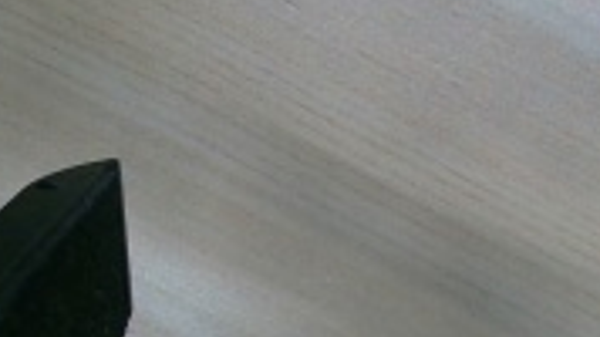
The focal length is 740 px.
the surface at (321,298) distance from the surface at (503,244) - 3.7 centimetres
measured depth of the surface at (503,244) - 14.1 centimetres
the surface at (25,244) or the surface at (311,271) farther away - the surface at (311,271)
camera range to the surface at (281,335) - 14.3 centimetres
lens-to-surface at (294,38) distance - 14.0 centimetres
